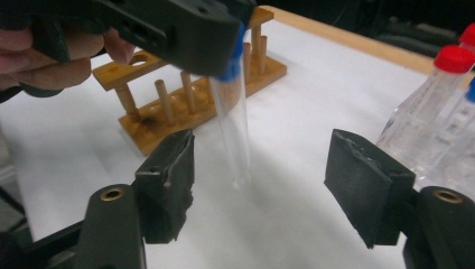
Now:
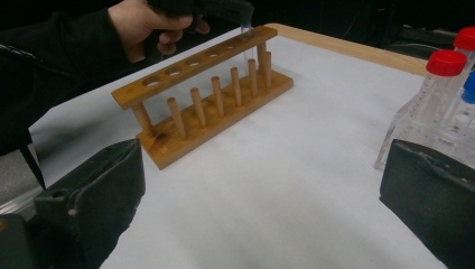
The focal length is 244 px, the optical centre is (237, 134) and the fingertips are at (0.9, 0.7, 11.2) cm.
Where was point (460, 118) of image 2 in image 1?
[459, 117]
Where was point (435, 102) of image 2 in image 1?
[436, 99]
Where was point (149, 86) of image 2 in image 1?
[135, 66]
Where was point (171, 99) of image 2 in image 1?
[160, 81]
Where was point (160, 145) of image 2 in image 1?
[146, 130]
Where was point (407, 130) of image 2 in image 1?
[404, 126]
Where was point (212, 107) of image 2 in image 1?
[202, 91]
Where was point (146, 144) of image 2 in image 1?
[130, 128]
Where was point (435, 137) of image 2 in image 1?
[432, 135]
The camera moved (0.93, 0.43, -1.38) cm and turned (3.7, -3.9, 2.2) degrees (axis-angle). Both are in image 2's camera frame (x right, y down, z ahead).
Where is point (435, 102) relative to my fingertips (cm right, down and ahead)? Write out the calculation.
In image 1: (436, 99)
Lens distortion: small
With the camera's turn undone = (436, 99) rotated by (-3.7, 3.9, -2.2) degrees = (462, 105)
Parallax in x = 462 − 435 = 27 px
Pixels from centre = 462 − 237 = 225 px
Depth = (focal length × move right − pixels from centre × move ahead) ÷ parallax = (244 × 0.93 − 225 × (-1.38)) ÷ 27 = (226.92 − (-310.5)) ÷ 27 = 537.42 ÷ 27 = 19.9 cm
Right of the camera ≈ 16.3 cm
Down from the camera ≈ -2.6 cm
From the fingertips = (right, down, depth) − fingertips = (16.3, -2.6, 19.9) − (0.9, 0.7, 11.2) = (15.4, -3.3, 8.7) cm
Is that point where the fingertips would close? no
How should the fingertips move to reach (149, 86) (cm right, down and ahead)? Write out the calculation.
In image 1: (135, 66)
Lens distortion: small
With the camera's turn undone = (135, 66) rotated by (-3.7, 3.9, -2.2) degrees = (153, 88)
Parallax in x = 153 − 149 = 4 px, too small to triangulate
Depth by eye ≈ 27.3 cm
Right of the camera = (x − centre x) × depth ÷ focal length = (149 − 237) × 27.3 ÷ 244 = -9.8 cm
Down from the camera = (y − centre y) × depth ÷ focal length = (86 − 134) × 27.3 ÷ 244 = -5.4 cm
From the fingertips = (right, down, depth) − fingertips = (-9.8, -5.4, 27.3) − (0.9, 0.7, 11.2) = (-10.7, -6.1, 16.1) cm
Is that point where the fingertips would close? no
